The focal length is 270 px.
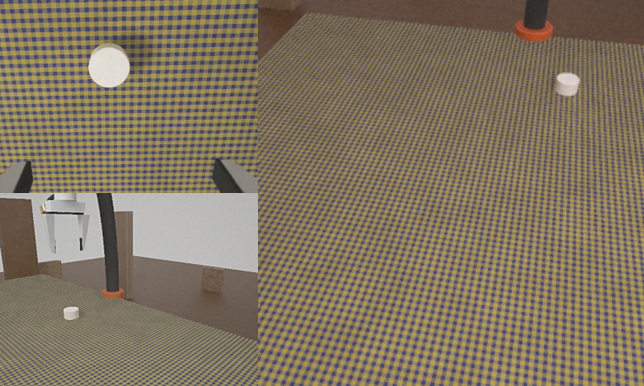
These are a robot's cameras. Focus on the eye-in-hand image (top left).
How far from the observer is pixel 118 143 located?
0.363m

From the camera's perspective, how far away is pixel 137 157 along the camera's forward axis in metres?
0.372

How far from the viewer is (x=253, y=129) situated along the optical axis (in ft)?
1.211

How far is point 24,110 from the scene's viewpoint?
33.5cm

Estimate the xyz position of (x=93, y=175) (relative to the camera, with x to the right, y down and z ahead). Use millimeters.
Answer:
(-50, 113, 379)

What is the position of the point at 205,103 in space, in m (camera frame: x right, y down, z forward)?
(0.096, 0.009, 0.350)

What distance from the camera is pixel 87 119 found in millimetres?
346

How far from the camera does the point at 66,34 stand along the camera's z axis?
305 mm

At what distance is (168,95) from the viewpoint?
0.343m

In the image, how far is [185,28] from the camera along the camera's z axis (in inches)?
12.37

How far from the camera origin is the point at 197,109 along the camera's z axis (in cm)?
35.3

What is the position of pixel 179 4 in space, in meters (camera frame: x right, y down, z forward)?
(0.055, -0.101, 0.304)
